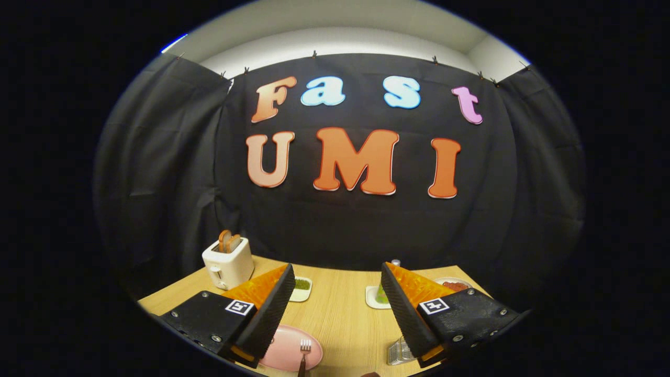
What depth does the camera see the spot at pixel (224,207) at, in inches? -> The camera is 34.7 inches from the spot at pixel (224,207).
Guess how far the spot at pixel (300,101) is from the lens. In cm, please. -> Roughly 72.6 centimetres.
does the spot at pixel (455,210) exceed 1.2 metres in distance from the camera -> no
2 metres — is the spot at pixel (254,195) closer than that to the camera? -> yes
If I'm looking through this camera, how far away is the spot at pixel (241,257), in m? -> Approximately 0.500 metres.
